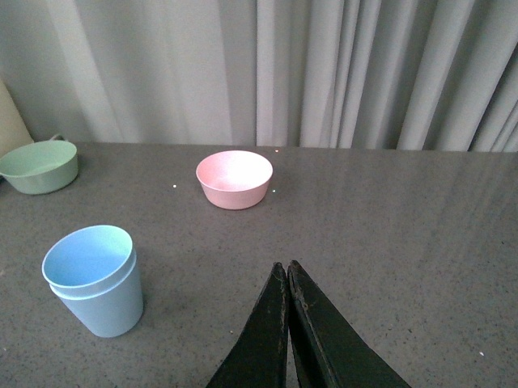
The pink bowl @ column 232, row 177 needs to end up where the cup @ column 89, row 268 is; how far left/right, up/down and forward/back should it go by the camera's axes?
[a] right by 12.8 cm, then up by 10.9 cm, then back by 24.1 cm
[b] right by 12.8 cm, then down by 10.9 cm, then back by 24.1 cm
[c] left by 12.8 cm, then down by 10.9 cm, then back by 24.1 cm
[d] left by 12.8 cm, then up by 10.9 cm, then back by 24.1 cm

[c] left by 12.8 cm, then down by 10.9 cm, then back by 24.1 cm

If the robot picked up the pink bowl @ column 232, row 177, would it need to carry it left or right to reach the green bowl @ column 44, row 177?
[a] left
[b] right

[a] left

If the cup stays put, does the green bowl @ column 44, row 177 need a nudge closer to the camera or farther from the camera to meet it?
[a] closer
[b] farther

[a] closer

